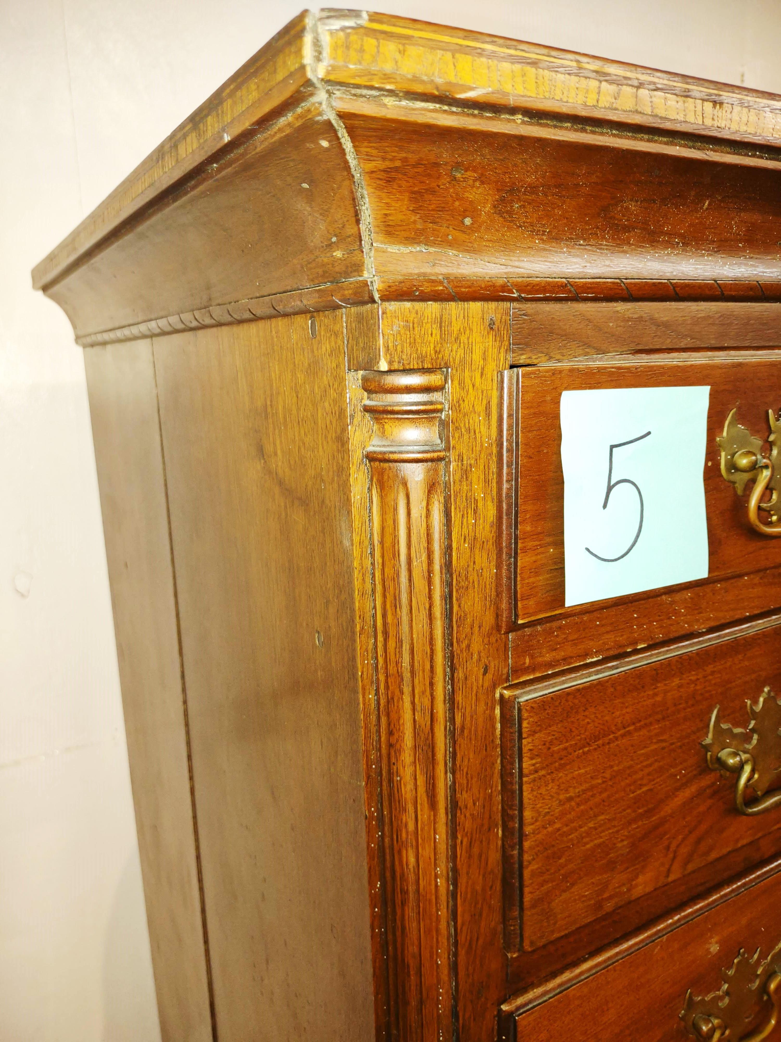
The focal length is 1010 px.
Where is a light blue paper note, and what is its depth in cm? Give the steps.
Position in the image: (633, 489)
Endpoints: (621, 595), (642, 389)
Size in pixels = sqrt((642 - 621)^2 + (595 - 389)^2) = 207 px
True size ≈ 10.2 cm
Distance = focal length * true size / size in pixels = 1010 * 10.2 / 207 = 49.8 cm
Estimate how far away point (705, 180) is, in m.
0.485
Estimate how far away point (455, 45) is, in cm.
38.5
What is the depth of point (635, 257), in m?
0.487
